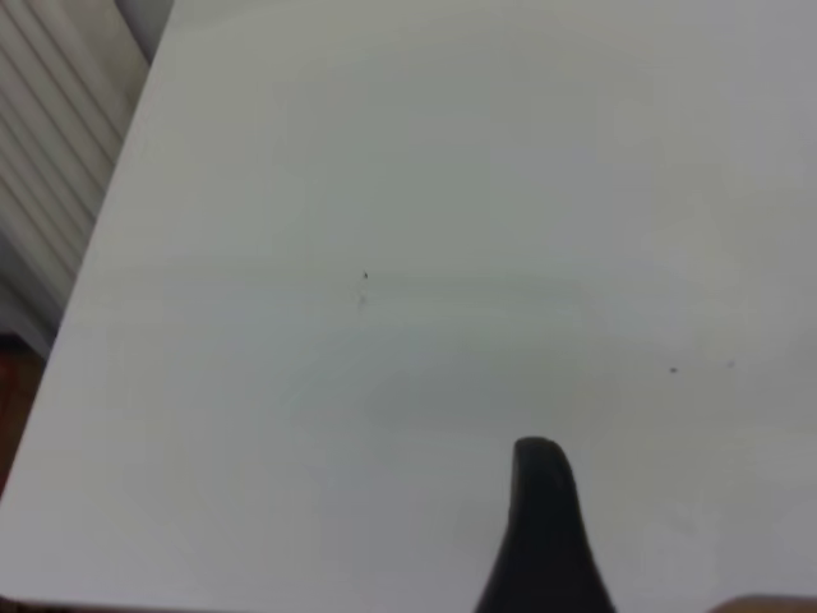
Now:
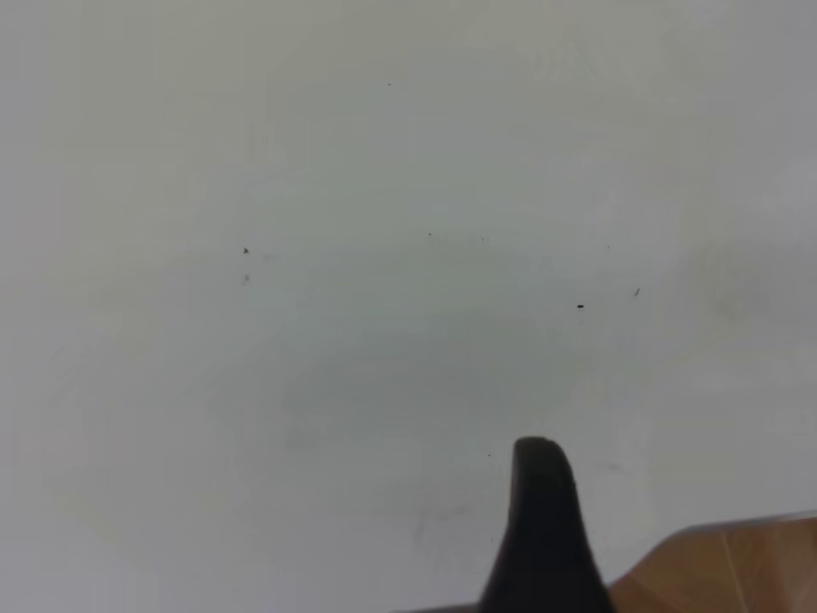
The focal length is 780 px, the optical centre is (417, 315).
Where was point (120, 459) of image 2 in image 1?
[228, 438]
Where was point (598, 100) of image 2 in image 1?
[711, 168]
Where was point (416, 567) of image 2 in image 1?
[479, 581]
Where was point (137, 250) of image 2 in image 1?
[266, 255]
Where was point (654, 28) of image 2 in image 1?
[776, 107]
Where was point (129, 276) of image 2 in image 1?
[257, 277]
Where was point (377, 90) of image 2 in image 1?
[500, 135]
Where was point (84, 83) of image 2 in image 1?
[240, 101]
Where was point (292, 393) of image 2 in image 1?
[386, 403]
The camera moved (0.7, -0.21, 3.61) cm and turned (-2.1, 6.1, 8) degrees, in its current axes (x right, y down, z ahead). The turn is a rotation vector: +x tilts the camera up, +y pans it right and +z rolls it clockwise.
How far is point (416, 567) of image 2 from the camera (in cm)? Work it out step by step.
In image 1: (479, 581)
Lens distortion: small
With the camera's turn undone = (479, 581) rotated by (2.1, -6.1, -8) degrees = (430, 543)
Shift in y = 543 − 567 = -24 px
Pixels from centre = 543 − 315 = 228 px
Depth = (focal length × move down − pixels from centre × move ahead) / shift = (780 × (-0.21) − 228 × 3.61) / (-24) = (-163.8 − 823.08) / (-24) = -986.88 / (-24) = 41.1 cm
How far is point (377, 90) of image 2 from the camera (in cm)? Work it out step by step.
In image 1: (500, 135)
Lens distortion: small
With the camera's turn undone = (500, 135) rotated by (2.1, -6.1, -8) degrees = (389, 101)
Shift in x = 389 − 377 = 12 px
Pixels from centre = 389 − 417 = -28 px
Depth = (focal length × move right − pixels from centre × move ahead) / shift = (780 × 0.7 − (-28) × 3.61) / 12 = (546 − (-101.08)) / 12 = 647.08 / 12 = 53.9 cm
